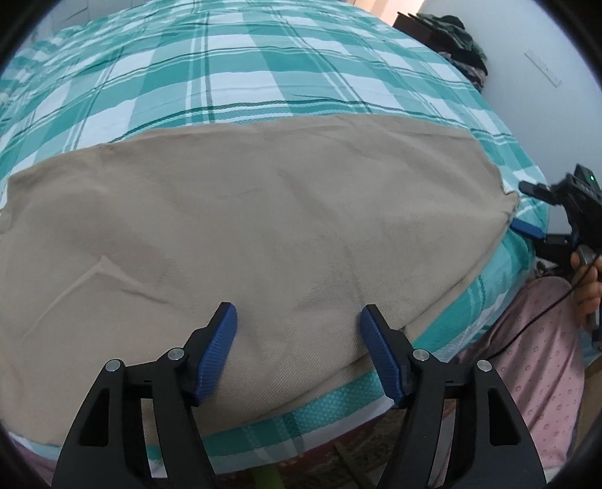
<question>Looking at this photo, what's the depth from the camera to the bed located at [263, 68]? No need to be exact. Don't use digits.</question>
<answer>twenty-three centimetres</answer>
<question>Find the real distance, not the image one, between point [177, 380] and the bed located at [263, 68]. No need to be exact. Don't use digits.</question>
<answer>thirty-three centimetres</answer>
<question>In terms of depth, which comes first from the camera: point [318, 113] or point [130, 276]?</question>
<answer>point [130, 276]</answer>
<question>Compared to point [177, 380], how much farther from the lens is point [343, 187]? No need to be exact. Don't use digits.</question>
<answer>ten centimetres</answer>
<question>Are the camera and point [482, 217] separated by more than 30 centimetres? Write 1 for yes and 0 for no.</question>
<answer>0</answer>
